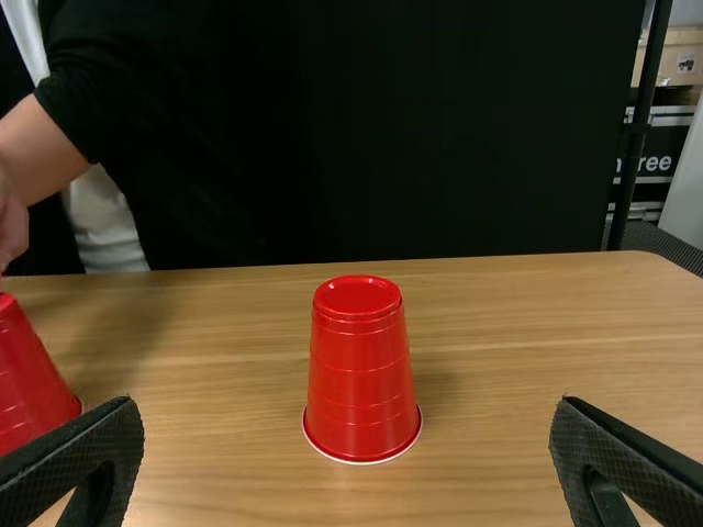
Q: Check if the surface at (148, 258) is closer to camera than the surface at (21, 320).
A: no
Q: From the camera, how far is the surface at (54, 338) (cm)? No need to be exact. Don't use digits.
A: forty-eight centimetres
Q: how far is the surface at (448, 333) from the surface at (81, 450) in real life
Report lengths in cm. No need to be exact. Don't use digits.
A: forty-two centimetres
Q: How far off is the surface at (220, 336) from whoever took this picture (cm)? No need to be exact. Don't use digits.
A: forty-seven centimetres
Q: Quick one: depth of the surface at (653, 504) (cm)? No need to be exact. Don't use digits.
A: six centimetres
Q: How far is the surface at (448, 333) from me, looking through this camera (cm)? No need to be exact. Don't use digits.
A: forty-six centimetres
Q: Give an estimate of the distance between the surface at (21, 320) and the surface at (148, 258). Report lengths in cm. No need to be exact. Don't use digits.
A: thirty-nine centimetres
